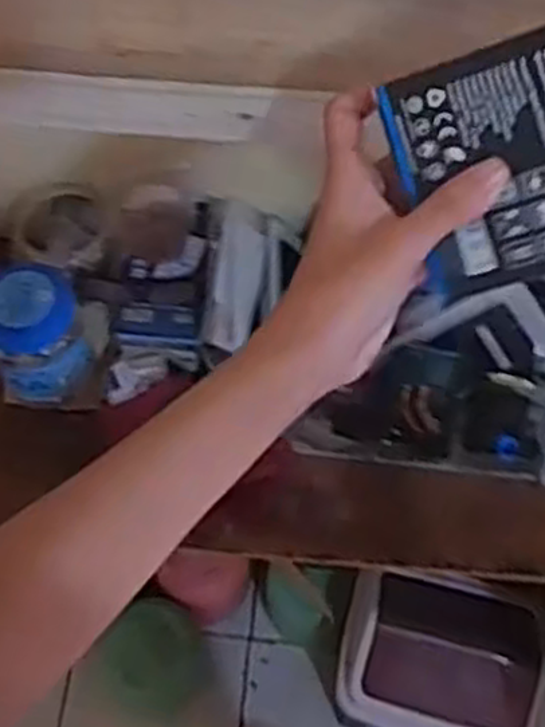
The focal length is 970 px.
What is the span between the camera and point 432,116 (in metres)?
0.38

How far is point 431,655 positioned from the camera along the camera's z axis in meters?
1.34

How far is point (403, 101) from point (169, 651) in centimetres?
127.7

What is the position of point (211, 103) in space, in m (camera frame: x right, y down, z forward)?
(-0.032, -0.136, 0.493)

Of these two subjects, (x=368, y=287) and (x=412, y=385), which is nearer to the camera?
(x=368, y=287)

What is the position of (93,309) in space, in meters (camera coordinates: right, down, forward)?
(-0.196, -0.063, 1.067)

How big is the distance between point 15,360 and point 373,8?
64.1cm

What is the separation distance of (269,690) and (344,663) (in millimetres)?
325

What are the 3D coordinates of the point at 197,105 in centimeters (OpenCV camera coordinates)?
(-3.9, -13.6, 49.7)

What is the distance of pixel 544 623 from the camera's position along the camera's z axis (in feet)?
4.68

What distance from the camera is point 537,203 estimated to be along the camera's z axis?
0.37 m

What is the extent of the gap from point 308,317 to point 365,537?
672mm

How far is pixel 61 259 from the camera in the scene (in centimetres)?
106.0

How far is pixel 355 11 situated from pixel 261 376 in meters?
0.24

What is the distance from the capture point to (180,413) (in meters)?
0.40

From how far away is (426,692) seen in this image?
1341 millimetres

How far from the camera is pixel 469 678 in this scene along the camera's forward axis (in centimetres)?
133.8

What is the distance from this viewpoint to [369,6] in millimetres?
512

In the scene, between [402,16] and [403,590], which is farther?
[403,590]

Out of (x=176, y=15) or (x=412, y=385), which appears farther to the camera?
(x=412, y=385)

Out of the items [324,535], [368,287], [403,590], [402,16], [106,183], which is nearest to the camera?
[368,287]

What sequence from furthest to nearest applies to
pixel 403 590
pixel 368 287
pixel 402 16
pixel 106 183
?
pixel 403 590
pixel 106 183
pixel 402 16
pixel 368 287

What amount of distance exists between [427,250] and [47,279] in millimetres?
620
